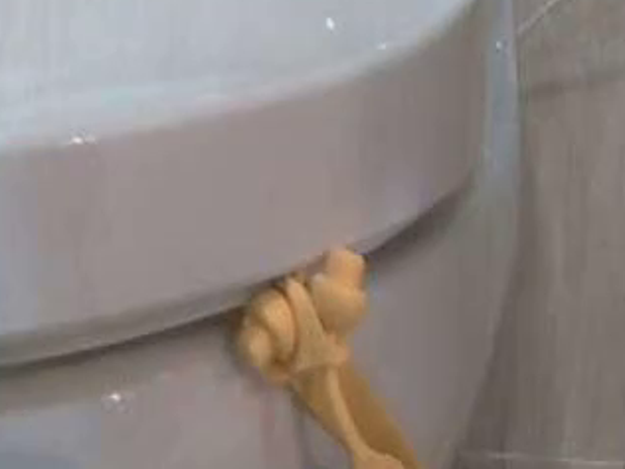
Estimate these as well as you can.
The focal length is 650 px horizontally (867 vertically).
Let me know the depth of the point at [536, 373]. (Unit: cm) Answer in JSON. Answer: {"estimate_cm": 78.5}
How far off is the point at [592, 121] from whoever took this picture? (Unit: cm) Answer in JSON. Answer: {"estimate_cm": 73.7}
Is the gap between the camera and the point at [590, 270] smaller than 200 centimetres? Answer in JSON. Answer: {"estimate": true}
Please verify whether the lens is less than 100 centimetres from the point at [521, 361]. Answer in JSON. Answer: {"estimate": true}
